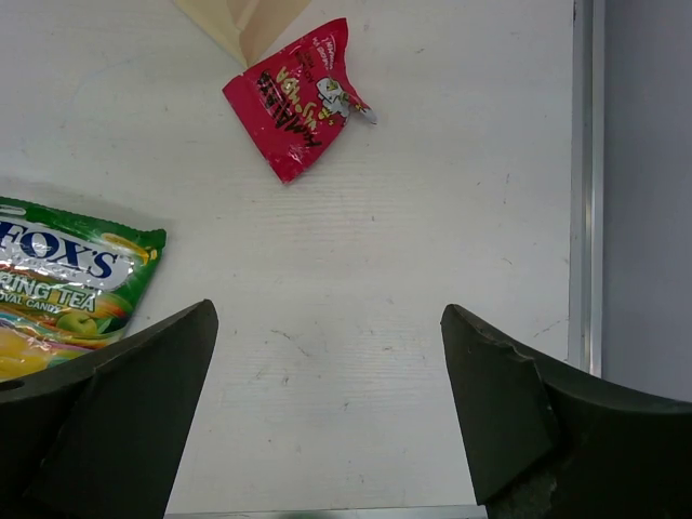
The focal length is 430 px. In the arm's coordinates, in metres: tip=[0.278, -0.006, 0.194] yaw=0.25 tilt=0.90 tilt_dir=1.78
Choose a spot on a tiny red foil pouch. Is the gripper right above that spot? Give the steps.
Tiny red foil pouch: pixel (294, 97)
Going straight down, the gripper lands at: (325, 288)
Offset right in the image ≈ -0.024 m
Offset up in the image ≈ 0.139 m
Image right, in the arm's axes = (cos(yaw), sin(yaw)) = (cos(0.25), sin(0.25)) = (0.969, 0.247)
Image up, in the arm's axes = (-sin(yaw), cos(yaw)) = (-0.247, 0.969)
Move = offset right × image right + offset up × image up = -0.024 × (0.969, 0.247) + 0.139 × (-0.247, 0.969) = (-0.058, 0.129) m
Target = tip + move = (0.278, -0.006) + (-0.058, 0.129) = (0.220, 0.123) m
Length of the move = √((-0.058)² + 0.129²) = 0.141 m
Lined up (within 0.02 m)? 0.141 ≥ 0.02, so no
